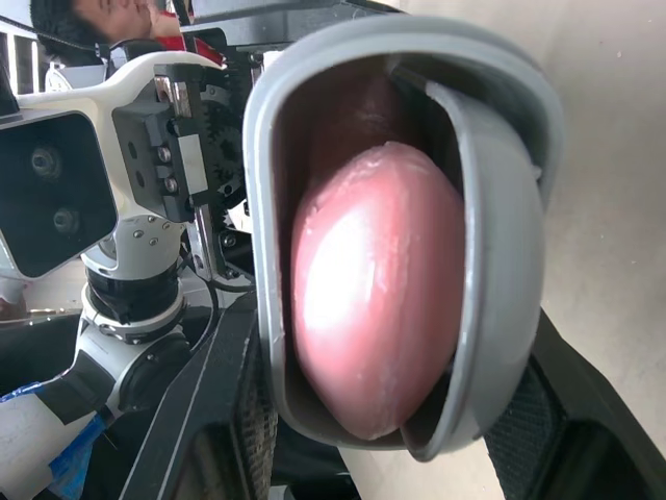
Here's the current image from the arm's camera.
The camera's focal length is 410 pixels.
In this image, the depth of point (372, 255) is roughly 0.054 meters.
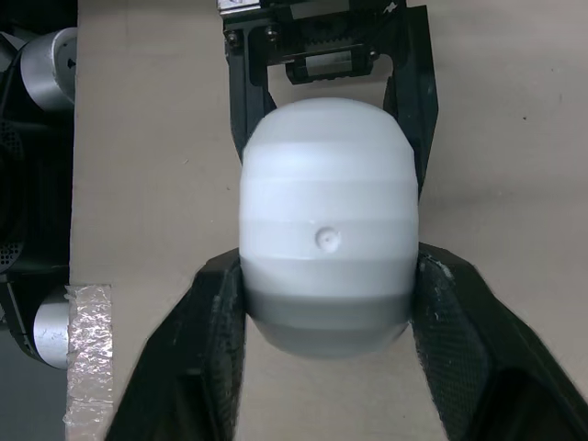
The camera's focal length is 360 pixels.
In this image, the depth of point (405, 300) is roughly 0.085 meters.
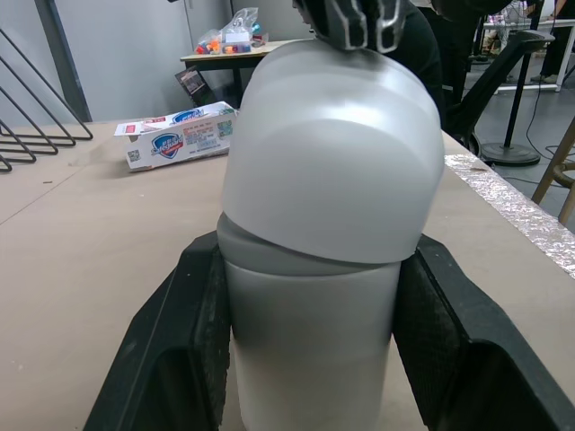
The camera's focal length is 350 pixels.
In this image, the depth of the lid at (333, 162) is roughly 0.062 meters.
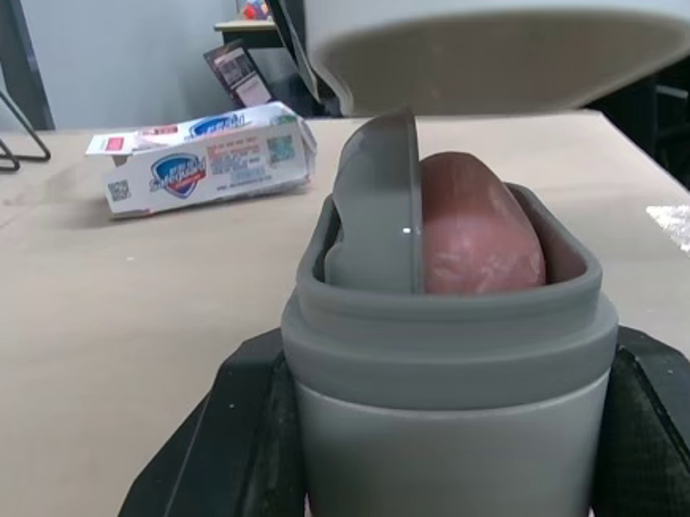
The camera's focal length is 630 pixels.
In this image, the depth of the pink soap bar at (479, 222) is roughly 0.074 meters.
